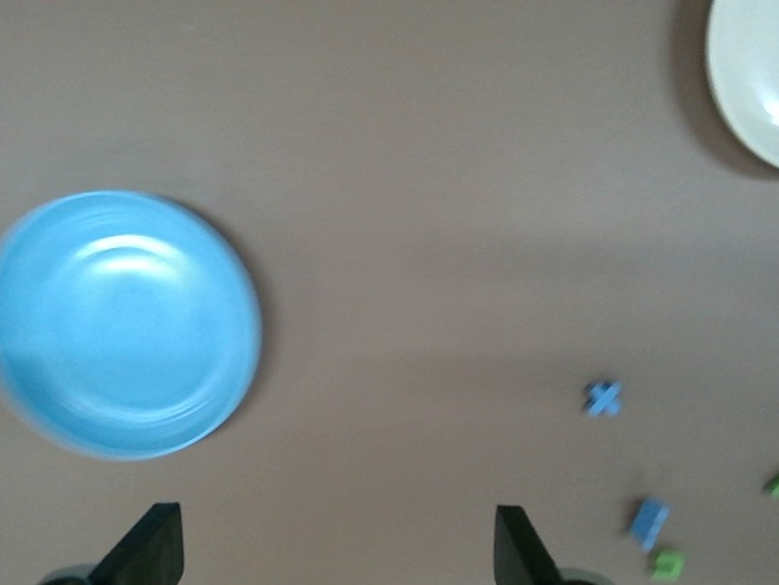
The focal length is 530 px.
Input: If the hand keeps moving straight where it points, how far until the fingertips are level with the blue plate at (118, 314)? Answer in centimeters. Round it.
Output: 24 cm.
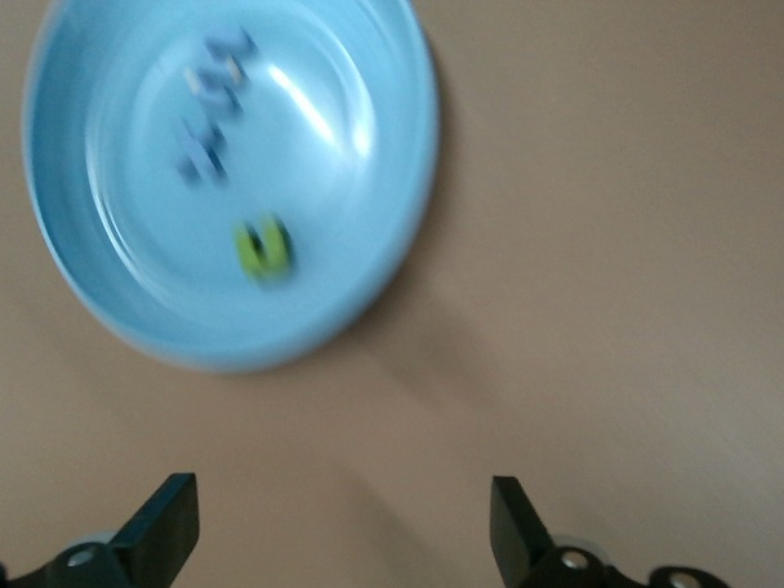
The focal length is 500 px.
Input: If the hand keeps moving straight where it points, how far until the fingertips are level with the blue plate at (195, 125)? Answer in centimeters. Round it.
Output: 8 cm.
